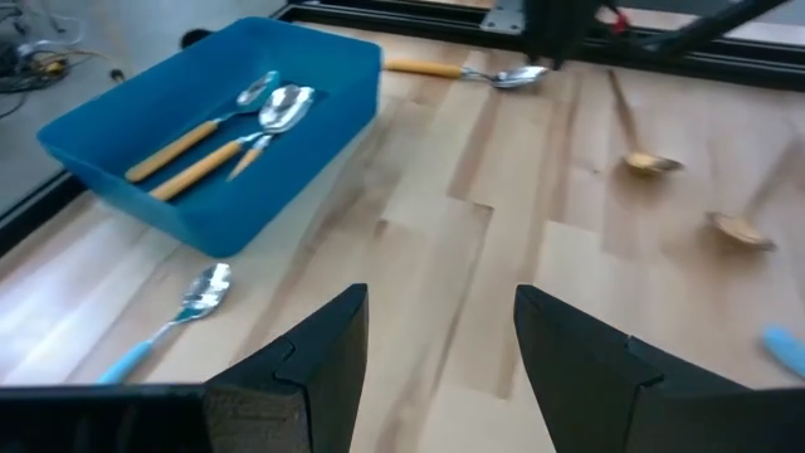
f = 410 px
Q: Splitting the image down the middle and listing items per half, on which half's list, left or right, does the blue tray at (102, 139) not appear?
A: right
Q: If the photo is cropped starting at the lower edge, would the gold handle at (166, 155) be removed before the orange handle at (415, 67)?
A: yes
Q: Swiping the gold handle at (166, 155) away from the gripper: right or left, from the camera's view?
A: left
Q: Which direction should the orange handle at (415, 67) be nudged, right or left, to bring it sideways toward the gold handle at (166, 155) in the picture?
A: left
